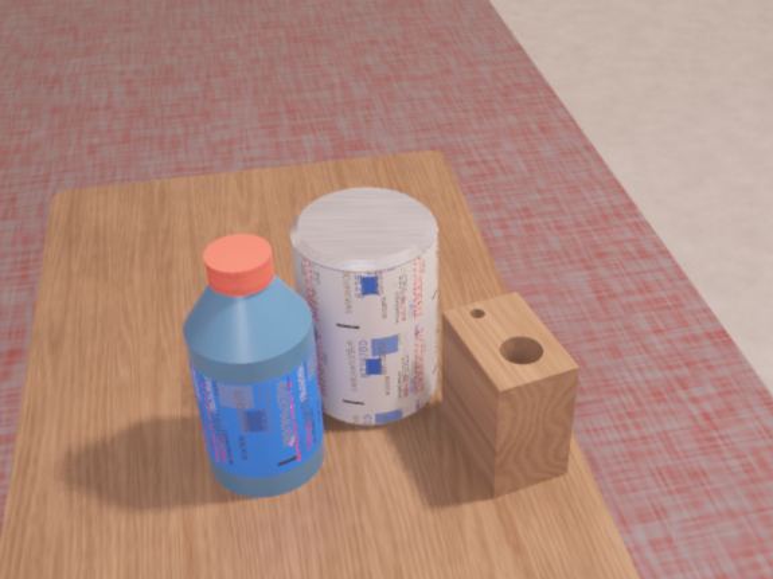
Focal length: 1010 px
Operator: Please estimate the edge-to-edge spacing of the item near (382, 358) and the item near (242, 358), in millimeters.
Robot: 9
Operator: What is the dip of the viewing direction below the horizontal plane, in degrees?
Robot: 37
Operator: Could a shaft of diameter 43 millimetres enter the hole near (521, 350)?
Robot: no
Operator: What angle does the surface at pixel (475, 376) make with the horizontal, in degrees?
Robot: 90
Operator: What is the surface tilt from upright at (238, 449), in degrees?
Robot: 0
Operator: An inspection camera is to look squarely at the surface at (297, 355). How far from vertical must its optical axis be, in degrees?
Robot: 90
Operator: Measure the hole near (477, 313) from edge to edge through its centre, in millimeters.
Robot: 8
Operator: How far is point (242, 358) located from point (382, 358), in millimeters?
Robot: 86
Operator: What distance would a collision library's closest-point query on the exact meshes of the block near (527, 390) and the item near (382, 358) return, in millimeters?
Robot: 10
